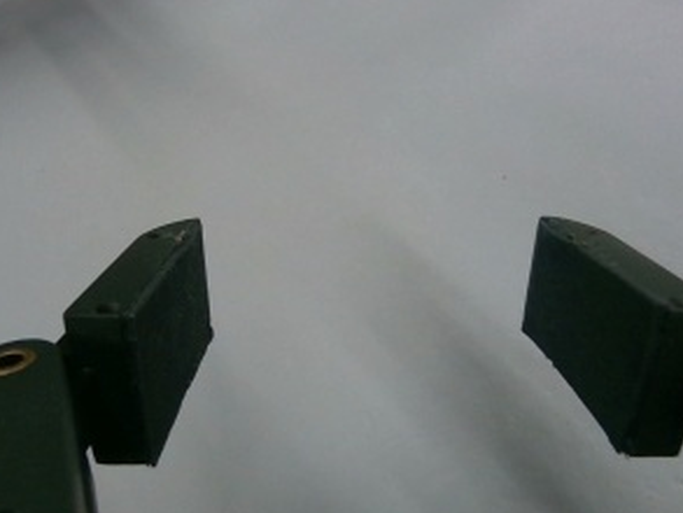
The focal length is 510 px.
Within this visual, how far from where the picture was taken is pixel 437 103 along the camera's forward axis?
191 mm

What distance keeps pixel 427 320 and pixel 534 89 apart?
0.095m

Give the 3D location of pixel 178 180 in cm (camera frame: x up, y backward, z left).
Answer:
(3.1, -21.0, 6.8)

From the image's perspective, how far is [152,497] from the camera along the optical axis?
145mm

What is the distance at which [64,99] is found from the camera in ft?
0.873

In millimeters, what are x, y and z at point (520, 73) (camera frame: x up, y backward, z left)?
(67, -187, -66)

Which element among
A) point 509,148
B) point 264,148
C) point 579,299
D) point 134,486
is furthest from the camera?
point 264,148

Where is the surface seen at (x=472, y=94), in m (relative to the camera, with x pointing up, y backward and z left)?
(0.060, -0.189, -0.048)

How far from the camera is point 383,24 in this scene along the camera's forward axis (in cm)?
22.2

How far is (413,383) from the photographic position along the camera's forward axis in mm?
142

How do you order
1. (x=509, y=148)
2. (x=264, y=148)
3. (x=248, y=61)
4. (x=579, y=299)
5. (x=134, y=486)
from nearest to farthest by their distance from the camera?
(x=579, y=299)
(x=134, y=486)
(x=509, y=148)
(x=264, y=148)
(x=248, y=61)

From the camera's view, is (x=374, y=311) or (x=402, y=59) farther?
(x=402, y=59)

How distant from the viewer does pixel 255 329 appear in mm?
164

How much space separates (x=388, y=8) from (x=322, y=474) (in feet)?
0.639

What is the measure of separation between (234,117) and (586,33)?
0.465 ft

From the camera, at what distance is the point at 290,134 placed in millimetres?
205

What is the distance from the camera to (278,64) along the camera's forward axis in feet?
0.753

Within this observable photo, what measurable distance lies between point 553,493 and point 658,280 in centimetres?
7.0

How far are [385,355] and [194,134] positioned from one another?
5.31 inches

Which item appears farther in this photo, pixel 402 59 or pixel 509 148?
pixel 402 59

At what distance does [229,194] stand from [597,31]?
0.491 ft

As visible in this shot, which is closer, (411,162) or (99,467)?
(99,467)

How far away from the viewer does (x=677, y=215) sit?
145 mm
